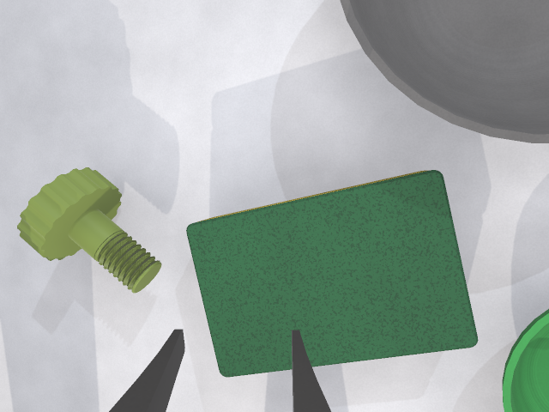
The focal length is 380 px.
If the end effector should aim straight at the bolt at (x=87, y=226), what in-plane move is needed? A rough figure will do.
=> 80 mm to the left, then 12 mm up
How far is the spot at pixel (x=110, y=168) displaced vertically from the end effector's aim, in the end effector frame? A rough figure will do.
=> 29 mm up
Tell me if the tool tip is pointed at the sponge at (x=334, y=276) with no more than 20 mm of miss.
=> nope
